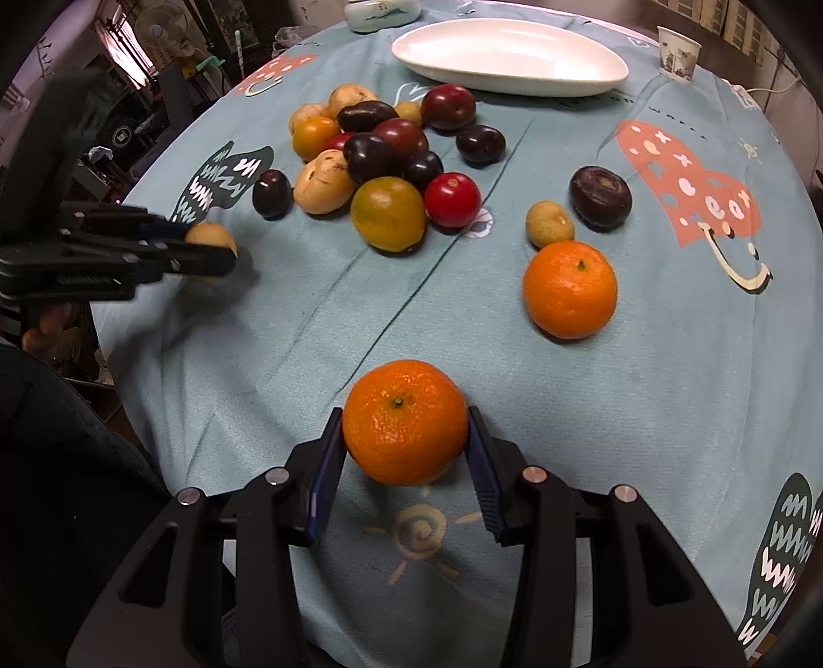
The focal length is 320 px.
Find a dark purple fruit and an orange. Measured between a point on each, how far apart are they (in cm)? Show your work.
Dark purple fruit: at (601, 196), depth ≈ 14.0 cm
Orange: at (404, 413), depth ≈ 9.5 cm
Gap in the image plane ≈ 15.0 cm
Depth gap = 14.0 - 9.5 = 4.5 cm
Total distance = √(gap in the image plane² + depth gap²) = √(15.0² + 4.5²) = 15.7 cm
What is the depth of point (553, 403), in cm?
12.8
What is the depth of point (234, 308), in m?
0.178
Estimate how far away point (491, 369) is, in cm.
13.9
